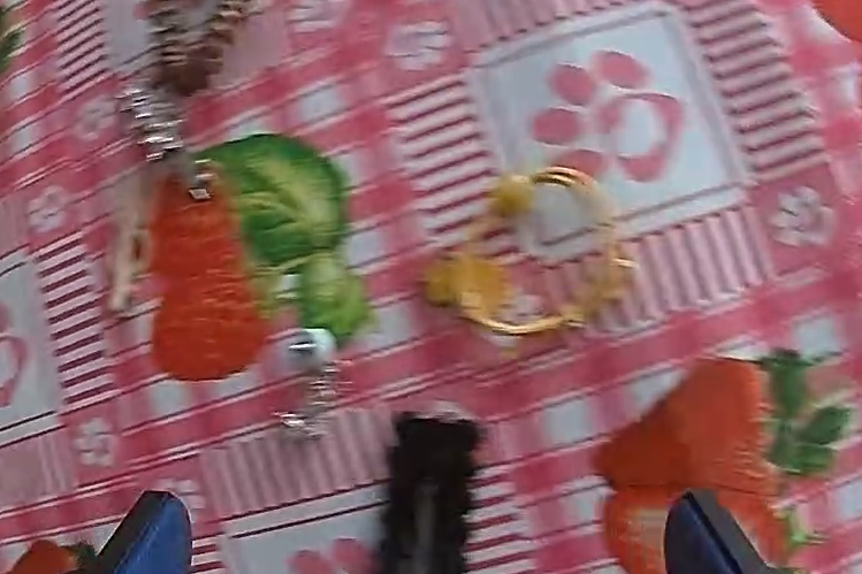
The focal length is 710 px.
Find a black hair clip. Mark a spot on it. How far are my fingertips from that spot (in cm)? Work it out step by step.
Where the fingertips would meet: pixel (431, 511), depth ~ 12.9 cm
Black hair clip: pixel (434, 452), depth ~ 20.9 cm
Ahead = object depth - fingertip depth = 20.9 - 12.9 = 8.0 cm
Right of the fingertips ~ 0.1 cm
Down from the fingertips ~ 0.4 cm
Total distance = sqrt(ahead**2 + right**2 + down**2) = sqrt(8.0**2 + 0.1**2 + 0.4**2) = 8.0 cm
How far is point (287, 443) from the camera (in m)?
0.225
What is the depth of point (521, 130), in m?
0.214
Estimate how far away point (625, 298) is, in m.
0.204
